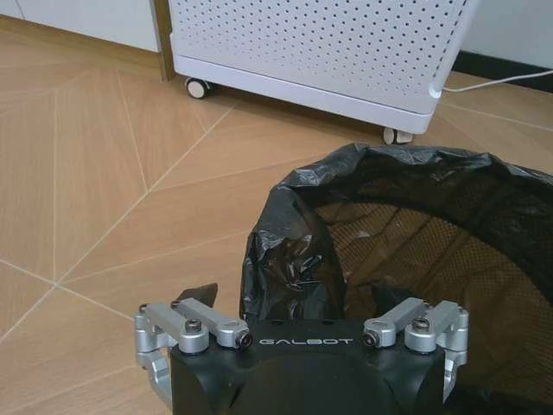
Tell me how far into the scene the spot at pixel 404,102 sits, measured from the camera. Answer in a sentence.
The distance between the lens and the spot at pixel 404,102 is 62.1 cm.

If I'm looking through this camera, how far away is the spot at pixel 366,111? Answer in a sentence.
The distance from the camera to the spot at pixel 366,111 is 65.6 cm.

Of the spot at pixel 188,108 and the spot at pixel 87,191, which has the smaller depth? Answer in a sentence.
When the spot at pixel 188,108 and the spot at pixel 87,191 are compared by distance to the camera, the closer is the spot at pixel 87,191.

